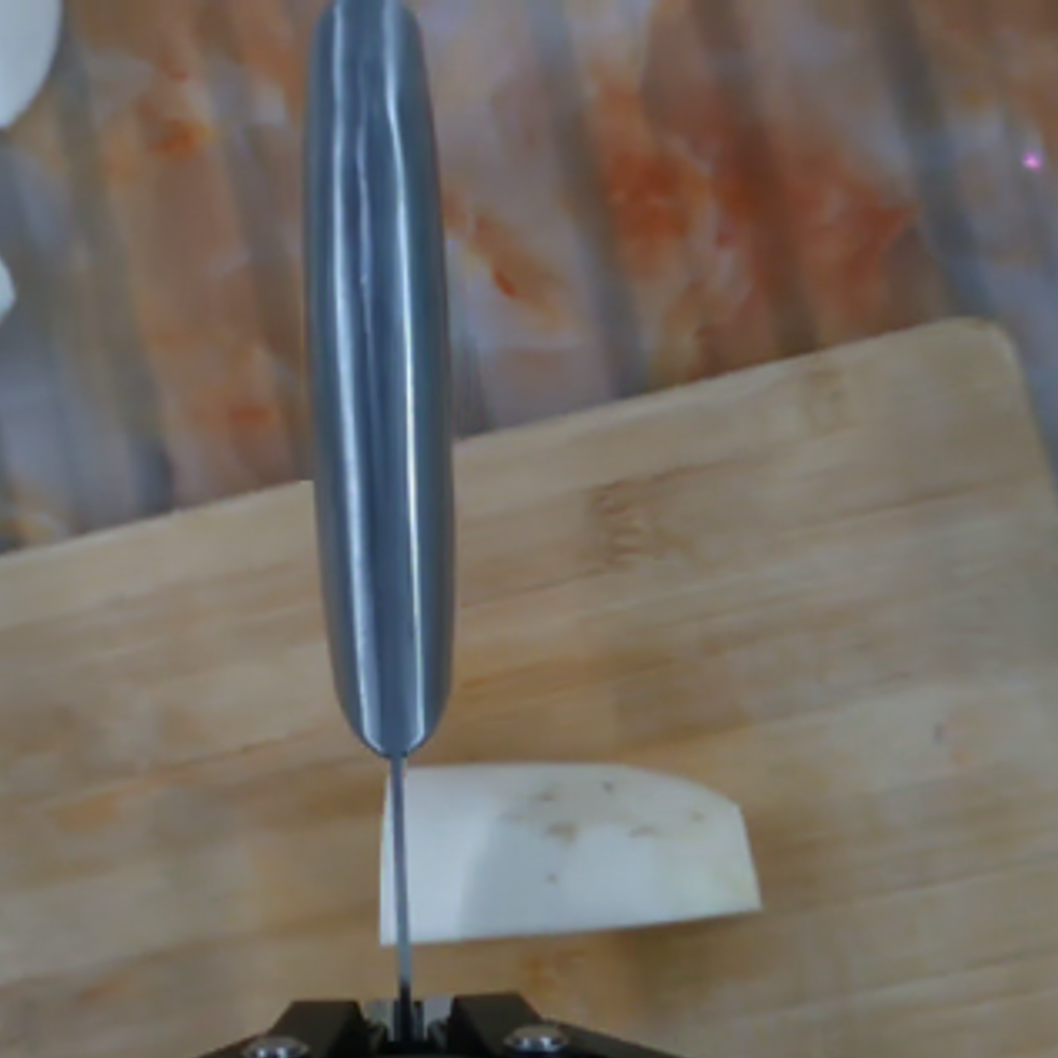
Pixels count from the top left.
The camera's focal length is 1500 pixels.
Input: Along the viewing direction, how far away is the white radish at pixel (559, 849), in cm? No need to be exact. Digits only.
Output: 31
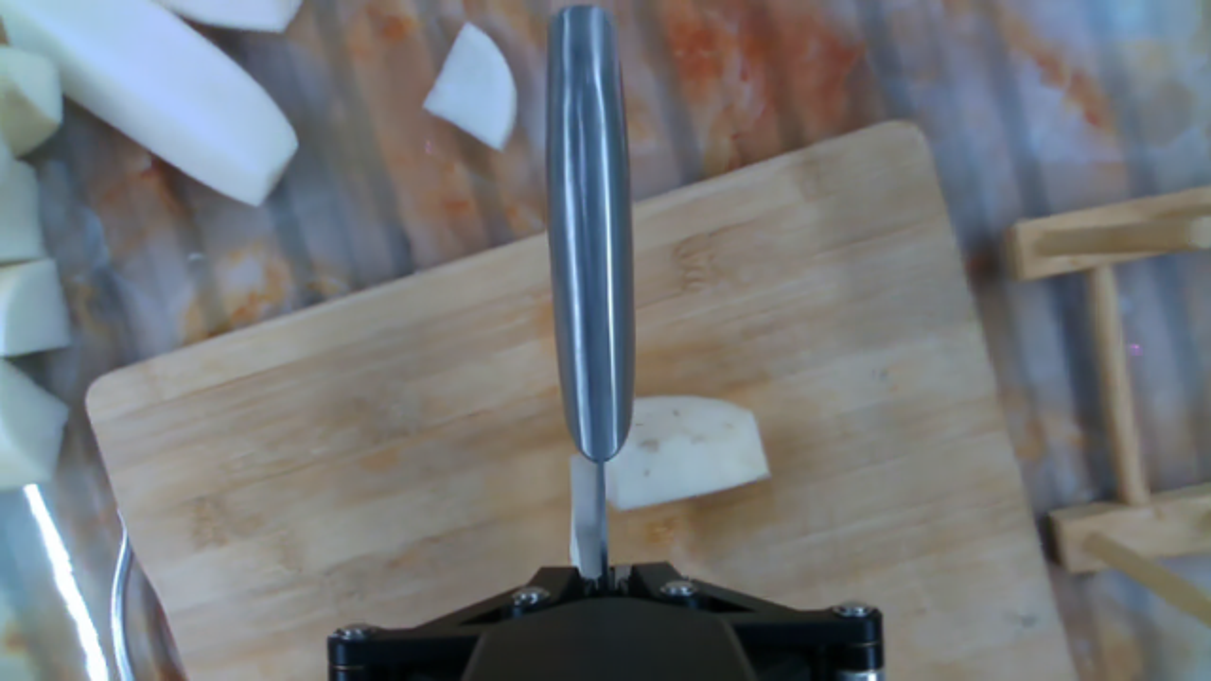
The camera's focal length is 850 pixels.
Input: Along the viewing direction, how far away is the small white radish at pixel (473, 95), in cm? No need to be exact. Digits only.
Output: 33
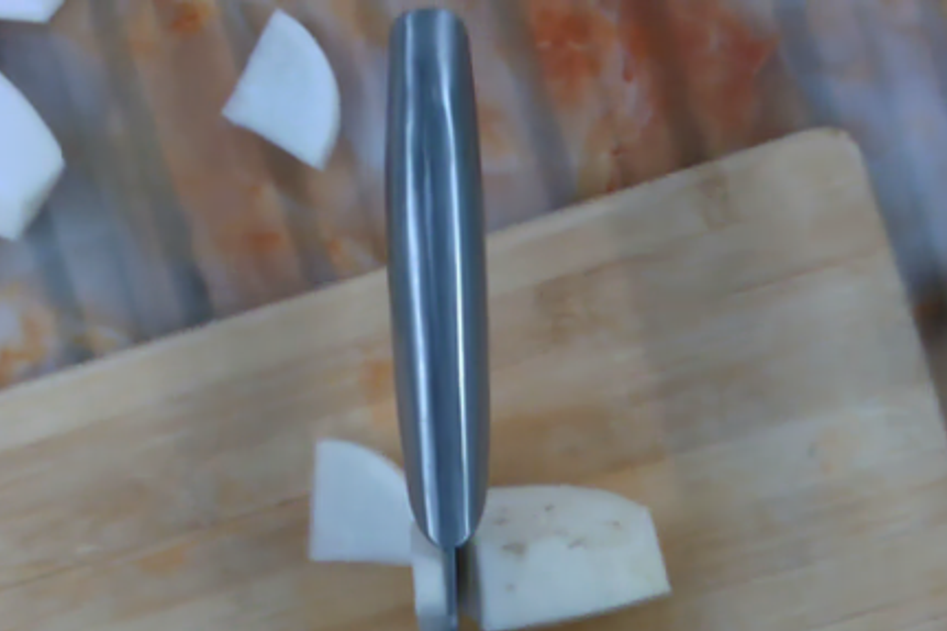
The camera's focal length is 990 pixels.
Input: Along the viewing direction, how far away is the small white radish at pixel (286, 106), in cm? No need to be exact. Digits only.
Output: 30
